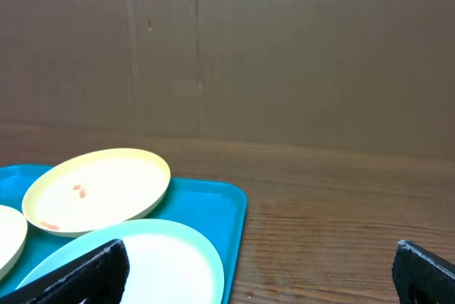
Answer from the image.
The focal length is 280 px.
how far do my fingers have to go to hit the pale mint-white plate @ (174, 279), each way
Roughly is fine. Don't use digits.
Left by nine centimetres, down by seventeen centimetres, forward by fourteen centimetres
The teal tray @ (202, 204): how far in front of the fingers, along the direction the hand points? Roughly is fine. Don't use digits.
Twenty-seven centimetres
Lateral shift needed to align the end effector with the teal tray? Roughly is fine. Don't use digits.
Left by nine centimetres
